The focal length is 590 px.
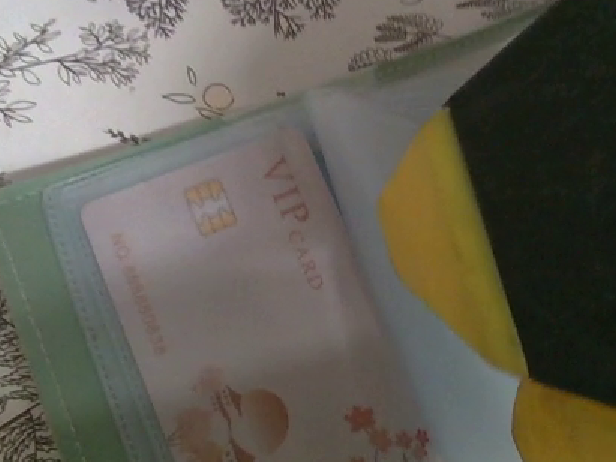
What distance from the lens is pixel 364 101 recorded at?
141 millimetres

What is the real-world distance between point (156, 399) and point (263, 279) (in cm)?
3.3

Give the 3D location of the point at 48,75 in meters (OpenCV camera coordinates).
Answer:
(-0.063, -0.038, 0.135)

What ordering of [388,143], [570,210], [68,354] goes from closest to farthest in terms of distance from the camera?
[570,210] → [68,354] → [388,143]

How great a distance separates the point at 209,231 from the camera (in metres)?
0.128

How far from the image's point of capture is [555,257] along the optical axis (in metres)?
0.068

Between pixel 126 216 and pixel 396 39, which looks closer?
pixel 126 216

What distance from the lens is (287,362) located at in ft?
0.420

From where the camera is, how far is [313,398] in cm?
12.8

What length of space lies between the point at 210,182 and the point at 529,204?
7.7cm

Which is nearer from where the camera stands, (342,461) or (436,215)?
(436,215)

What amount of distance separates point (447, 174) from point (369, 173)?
0.061 m

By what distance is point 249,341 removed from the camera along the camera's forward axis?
0.126 metres

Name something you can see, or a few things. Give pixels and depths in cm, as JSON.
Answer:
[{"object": "pale pink credit card", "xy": [225, 333], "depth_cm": 12.5}]

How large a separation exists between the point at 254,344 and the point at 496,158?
73 mm

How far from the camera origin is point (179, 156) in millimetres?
129

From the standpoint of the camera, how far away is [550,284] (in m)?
0.069

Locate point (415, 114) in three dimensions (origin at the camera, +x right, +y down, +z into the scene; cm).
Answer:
(2.6, -2.9, 14.4)
